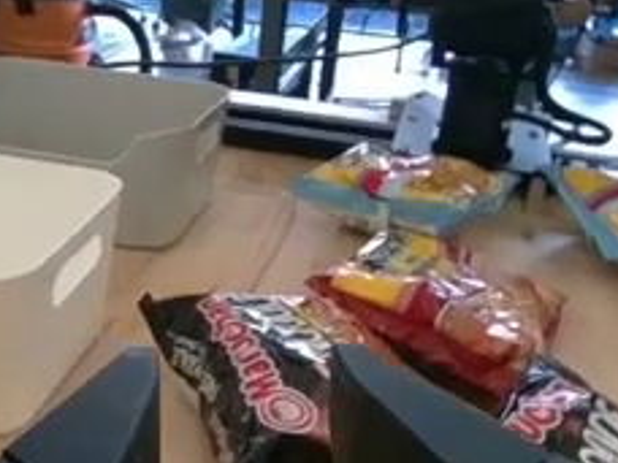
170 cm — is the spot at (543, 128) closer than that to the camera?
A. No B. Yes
B
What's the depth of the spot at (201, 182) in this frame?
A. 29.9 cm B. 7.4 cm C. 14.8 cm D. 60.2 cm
D
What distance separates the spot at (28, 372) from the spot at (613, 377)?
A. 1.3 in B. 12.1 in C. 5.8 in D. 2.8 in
B
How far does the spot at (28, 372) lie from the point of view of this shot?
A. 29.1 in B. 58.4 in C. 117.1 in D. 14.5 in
D
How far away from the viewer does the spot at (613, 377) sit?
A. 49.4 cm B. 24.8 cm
A
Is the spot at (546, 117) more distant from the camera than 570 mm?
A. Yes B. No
A
